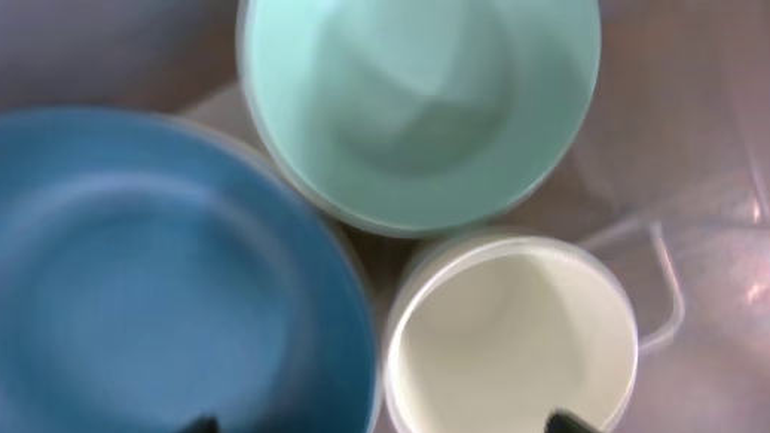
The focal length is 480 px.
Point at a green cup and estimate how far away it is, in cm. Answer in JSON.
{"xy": [419, 95], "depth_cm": 21.7}
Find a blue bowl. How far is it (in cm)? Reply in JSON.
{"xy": [138, 302], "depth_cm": 22.9}
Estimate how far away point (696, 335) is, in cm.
26.5
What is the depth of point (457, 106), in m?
0.217
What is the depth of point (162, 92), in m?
0.229
